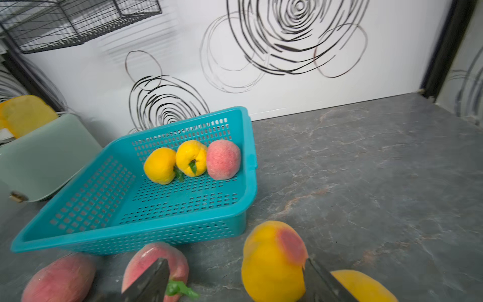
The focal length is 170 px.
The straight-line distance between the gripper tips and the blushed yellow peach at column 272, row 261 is 0.09 meters.
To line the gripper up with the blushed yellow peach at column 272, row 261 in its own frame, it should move 0.03 meters to the right and 0.08 meters down.
